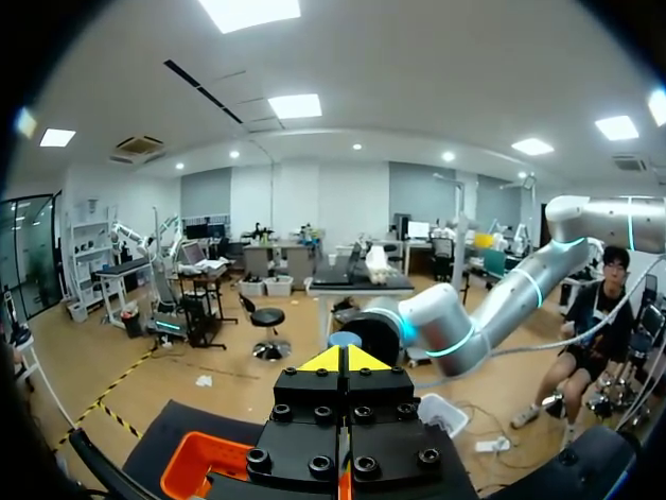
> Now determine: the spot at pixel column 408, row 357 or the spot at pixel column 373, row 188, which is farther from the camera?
the spot at pixel column 373, row 188
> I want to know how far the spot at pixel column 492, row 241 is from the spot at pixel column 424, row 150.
2.04 m
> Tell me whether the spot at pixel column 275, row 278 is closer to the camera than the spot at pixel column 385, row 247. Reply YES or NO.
YES
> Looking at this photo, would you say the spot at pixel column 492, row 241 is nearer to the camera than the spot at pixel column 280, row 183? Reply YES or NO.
YES
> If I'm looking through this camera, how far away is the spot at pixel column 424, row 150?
3.62 m
